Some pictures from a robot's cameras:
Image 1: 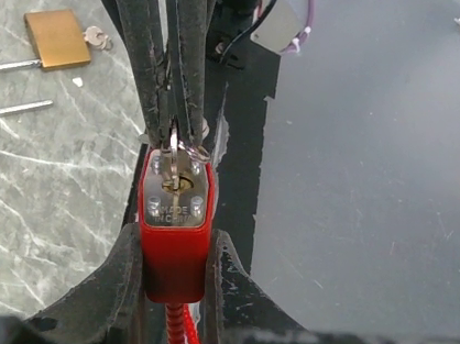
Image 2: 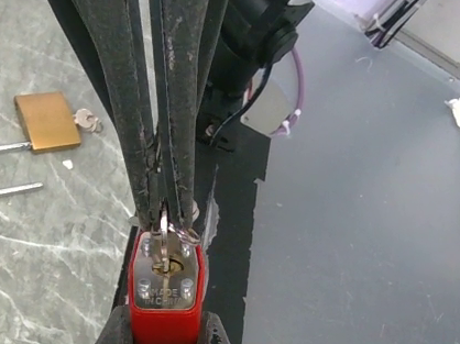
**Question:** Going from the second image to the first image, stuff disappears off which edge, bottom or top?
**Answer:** top

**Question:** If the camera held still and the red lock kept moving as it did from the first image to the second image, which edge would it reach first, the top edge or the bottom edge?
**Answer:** the bottom edge

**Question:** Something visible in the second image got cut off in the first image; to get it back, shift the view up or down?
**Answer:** up

